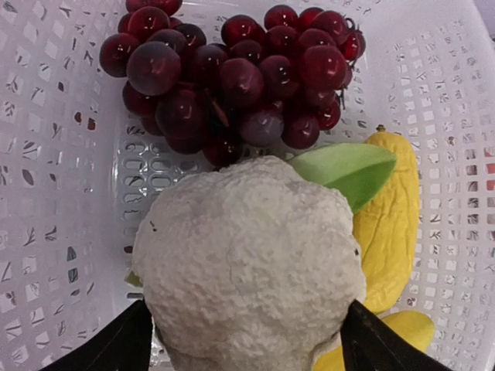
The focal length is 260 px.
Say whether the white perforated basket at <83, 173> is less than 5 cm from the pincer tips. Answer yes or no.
no

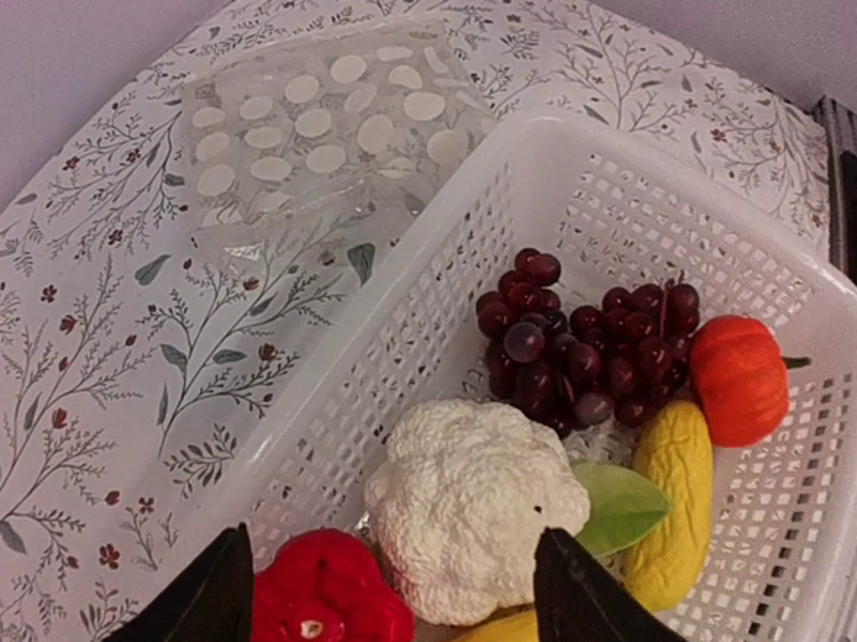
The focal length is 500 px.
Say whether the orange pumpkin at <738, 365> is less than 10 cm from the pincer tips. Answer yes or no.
no

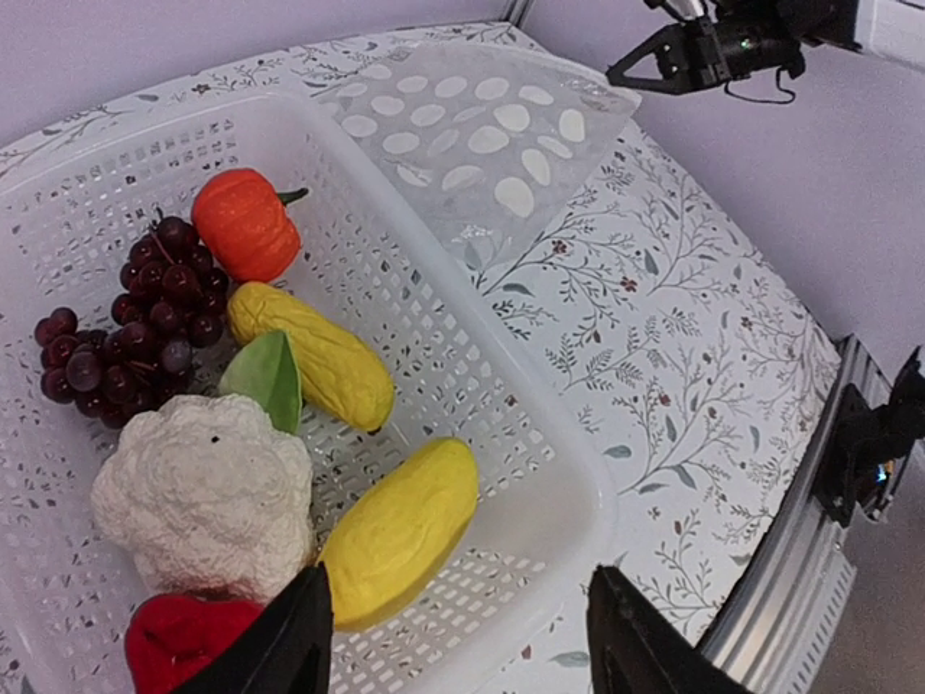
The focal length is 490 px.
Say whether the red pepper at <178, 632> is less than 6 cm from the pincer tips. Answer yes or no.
no

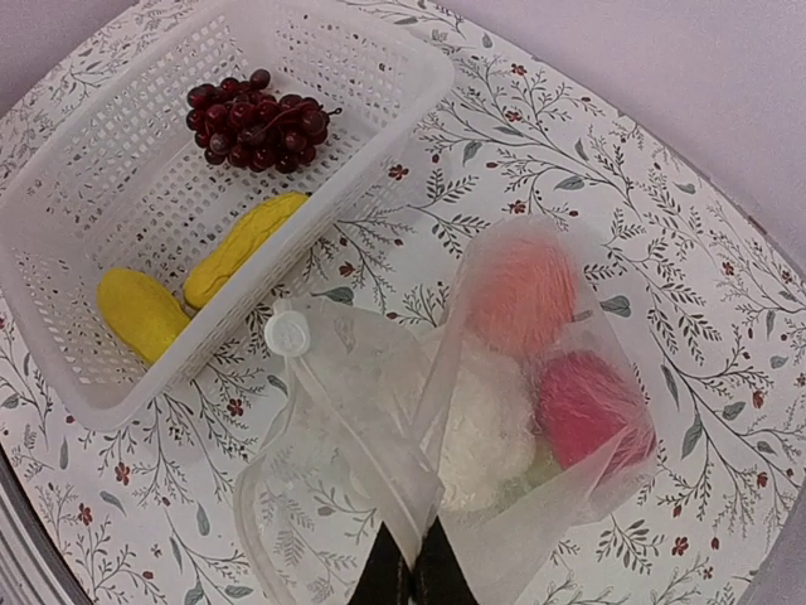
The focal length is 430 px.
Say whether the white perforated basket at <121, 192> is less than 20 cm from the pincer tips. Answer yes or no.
no

